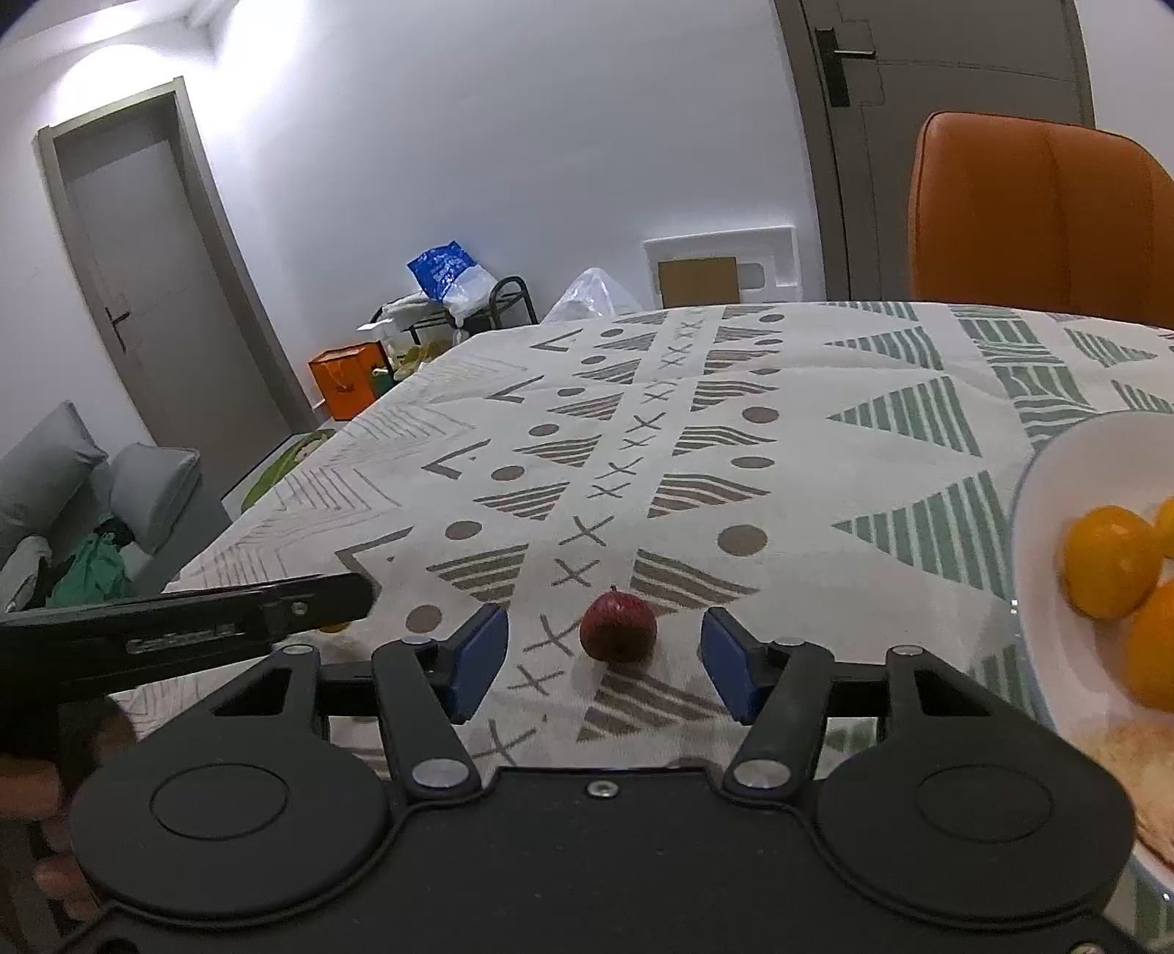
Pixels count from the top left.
the small red apple - width (millimeters) = 25
line length the small red apple at (618, 629) to the white bowl at (1041, 587) (millimeters) = 133
the small red apple camera depth (millimeters) = 171
